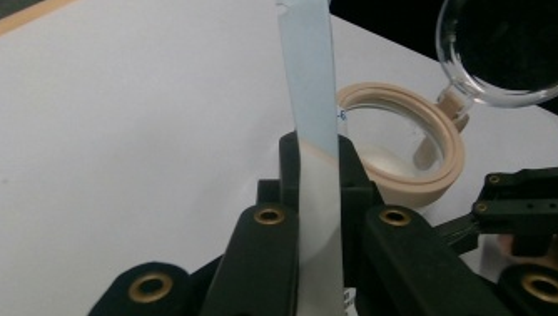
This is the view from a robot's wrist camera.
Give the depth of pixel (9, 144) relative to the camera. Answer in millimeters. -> 260 mm
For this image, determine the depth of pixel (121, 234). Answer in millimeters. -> 231 mm
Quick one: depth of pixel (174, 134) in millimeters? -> 289 mm
